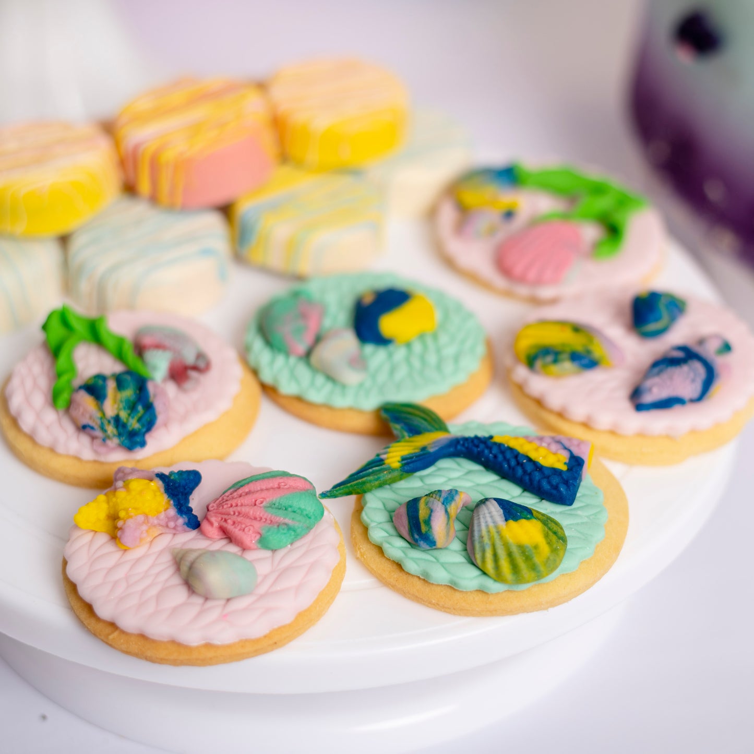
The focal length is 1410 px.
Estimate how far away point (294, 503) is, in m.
0.350
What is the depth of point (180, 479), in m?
0.359
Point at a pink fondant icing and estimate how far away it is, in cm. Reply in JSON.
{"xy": [172, 601], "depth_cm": 33.6}
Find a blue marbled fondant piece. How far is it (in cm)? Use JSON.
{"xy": [656, 312], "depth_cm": 41.4}
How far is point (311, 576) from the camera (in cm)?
34.2
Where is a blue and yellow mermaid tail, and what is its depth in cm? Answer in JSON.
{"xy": [491, 453], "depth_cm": 36.7}
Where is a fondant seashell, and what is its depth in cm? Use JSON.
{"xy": [264, 510], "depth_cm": 34.8}
